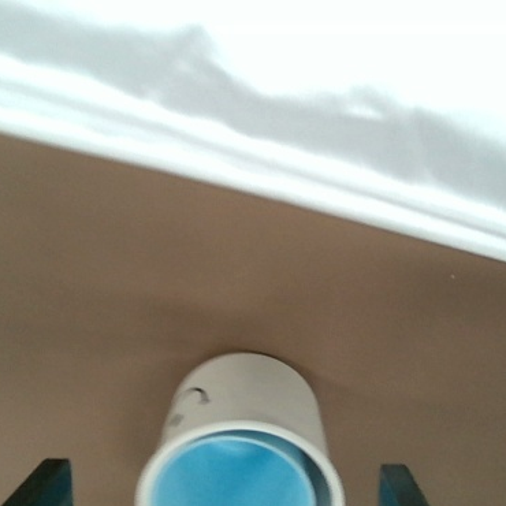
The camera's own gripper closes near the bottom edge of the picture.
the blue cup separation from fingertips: 102 millimeters
